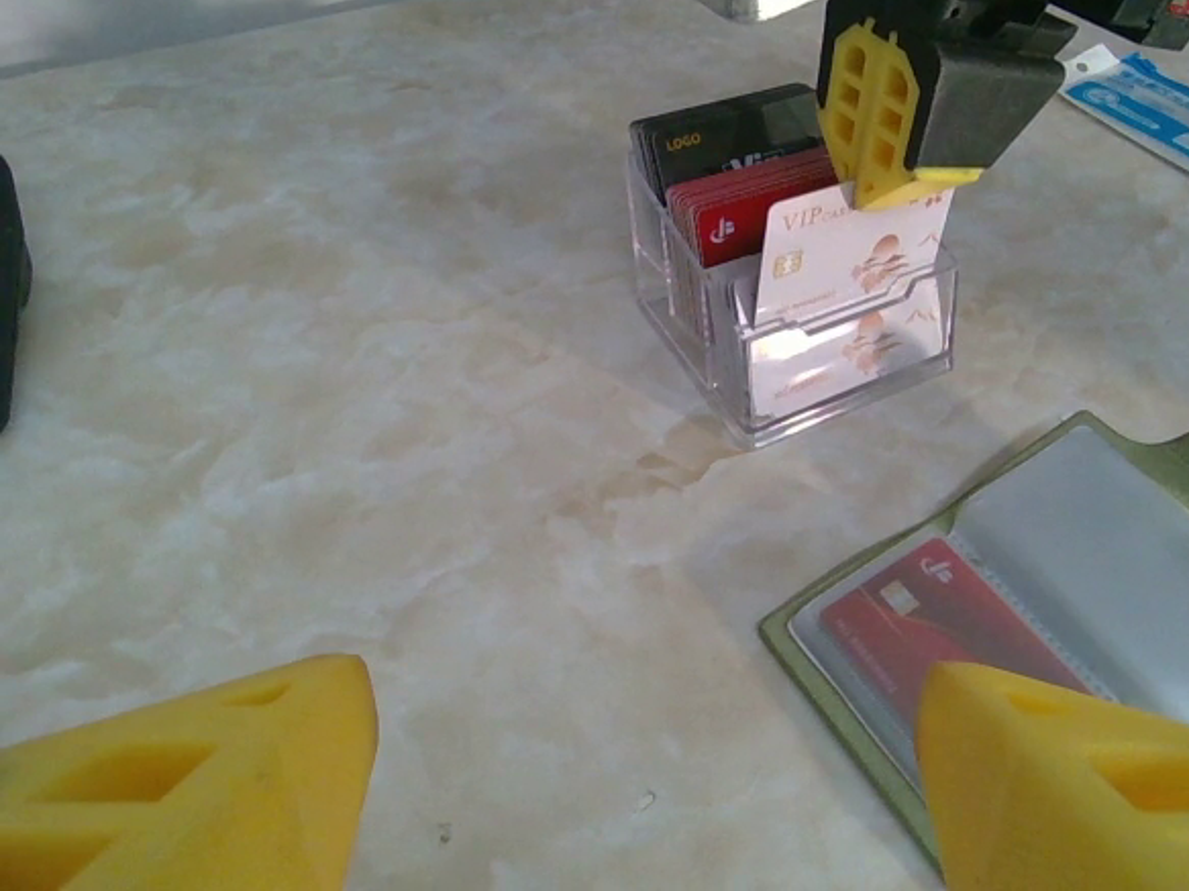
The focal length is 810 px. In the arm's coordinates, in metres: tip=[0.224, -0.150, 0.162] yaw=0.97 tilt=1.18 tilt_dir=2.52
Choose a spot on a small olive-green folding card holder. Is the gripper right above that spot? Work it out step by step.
Small olive-green folding card holder: at (1145, 559)
Spot straight below the gripper: below the image
Gap right in the image ≈ 0.175 m
Gap up in the image ≈ 0.102 m
Image right, in the arm's axes = (cos(yaw), sin(yaw)) = (cos(0.97), sin(0.97)) = (0.565, 0.825)
Image up, in the arm's axes = (-sin(yaw), cos(yaw)) = (-0.825, 0.565)
Move = gap right · image right + gap up · image up = 0.175 · (0.565, 0.825) + 0.102 · (-0.825, 0.565) = (0.015, 0.202) m
Target = tip + move = (0.224, -0.150) + (0.015, 0.202) = (0.239, 0.052) m
Length of the move = √(0.015² + 0.202²) = 0.203 m
Lined up (within 0.02 m)? 0.203 ≥ 0.02, so no
